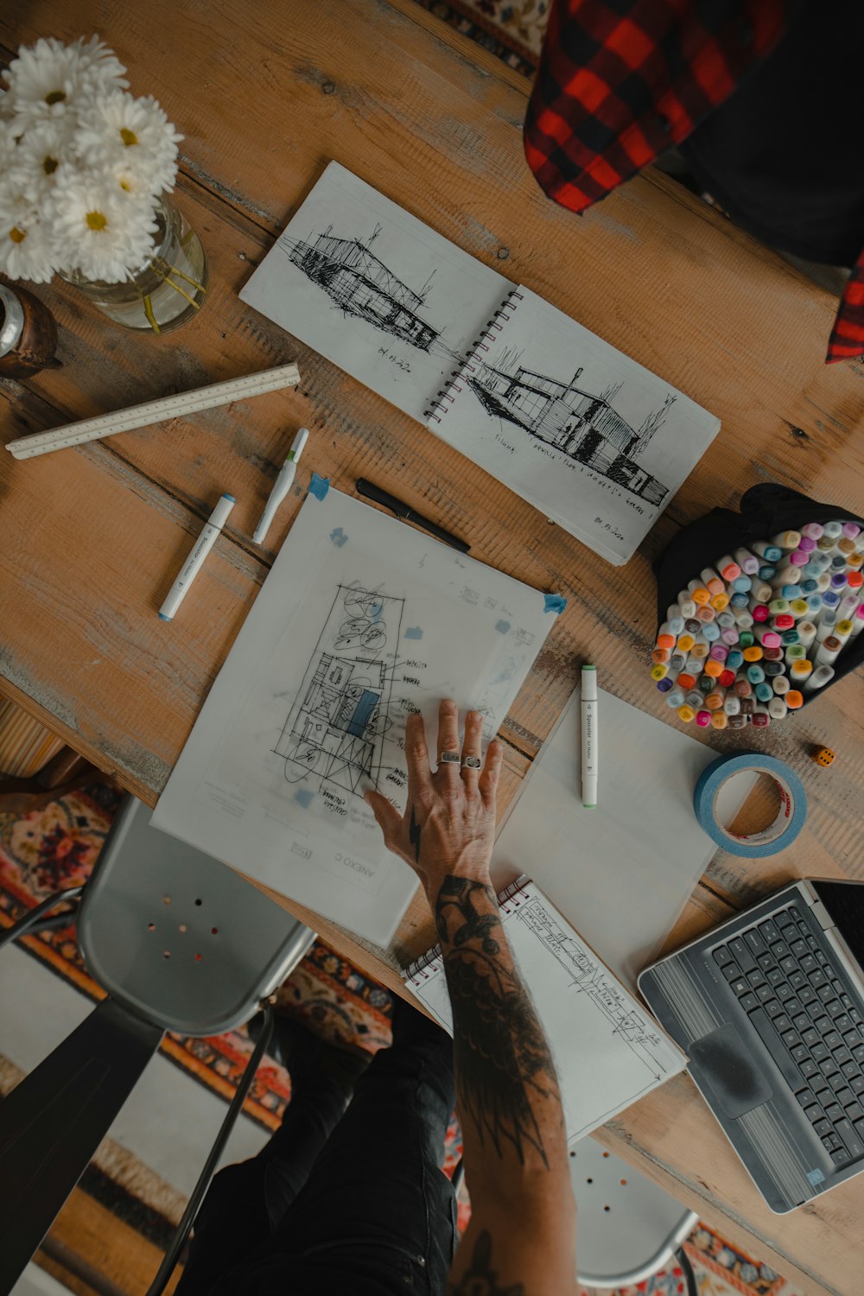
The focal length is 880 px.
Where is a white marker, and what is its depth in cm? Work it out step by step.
Position in the image: (589, 736)
Edge pixels: (588, 666), (589, 809)
Apparent size = √((589 − 588)² + (809 − 666)²) = 143 px
Actual size ≈ 15.0 cm
Depth = focal length × actual size ÷ apparent size = 880 × 15.0 ÷ 143 = 92.3 cm
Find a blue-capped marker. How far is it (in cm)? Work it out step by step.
Position in the image: (197, 557)
Edge pixels: (162, 619), (231, 495)
Apparent size = √((231 − 162)² + (619 − 495)²) = 142 px
Actual size ≈ 15.1 cm
Depth = focal length × actual size ÷ apparent size = 880 × 15.1 ÷ 142 = 93.6 cm
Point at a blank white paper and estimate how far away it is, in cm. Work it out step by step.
Position in the image: (612, 837)
Edge pixels: (614, 972), (617, 697)
Apparent size = √((617 − 614)² + (972 − 697)²) = 275 px
Actual size ≈ 29.3 cm
Depth = focal length × actual size ÷ apparent size = 880 × 29.3 ÷ 275 = 93.8 cm
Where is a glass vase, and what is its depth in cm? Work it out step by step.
Position in the image: (155, 279)
Edge pixels: (111, 319), (199, 238)
Apparent size = √((199 − 111)² + (319 − 238)²) = 120 px
Actual size ≈ 11.8 cm
Depth = focal length × actual size ÷ apparent size = 880 × 11.8 ÷ 120 = 86.5 cm
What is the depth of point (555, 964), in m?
0.942
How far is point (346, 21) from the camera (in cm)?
92.9
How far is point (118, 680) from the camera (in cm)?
95.8
